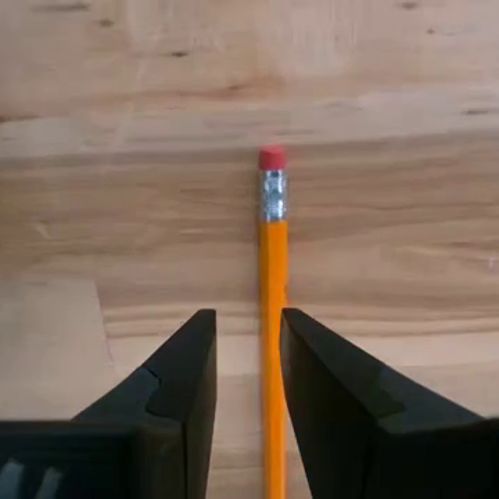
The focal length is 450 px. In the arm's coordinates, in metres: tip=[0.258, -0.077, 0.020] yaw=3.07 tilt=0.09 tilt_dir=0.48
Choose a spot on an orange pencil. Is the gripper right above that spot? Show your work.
Orange pencil: pixel (272, 161)
Going straight down, the gripper lands at: (253, 270)
Error right in the picture ≈ 0.004 m
Error up in the picture ≈ 0.034 m
Picture right, in the arm's axes = (cos(yaw), sin(yaw)) = (cos(3.07), sin(3.07)) = (-0.997, 0.072)
Picture up, in the arm's axes = (-sin(yaw), cos(yaw)) = (-0.072, -0.997)
Move = error right × picture right + error up × picture up = 0.004 × (-0.997, 0.072) + 0.034 × (-0.072, -0.997) = (-0.006, -0.034) m
Target = tip + move = (0.258, -0.077) + (-0.006, -0.034) = (0.252, -0.111) m
Distance to move = √((-0.006)² + (-0.034)²) = 0.035 m
Lined up (within 0.02 m)? 0.035 ≥ 0.02, so no
